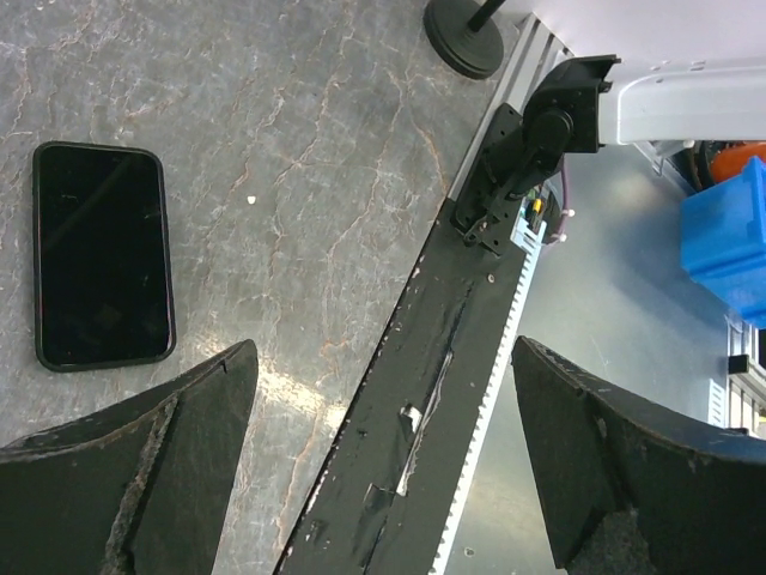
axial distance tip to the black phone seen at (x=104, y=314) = 9.2 cm
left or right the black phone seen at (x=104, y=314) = Left
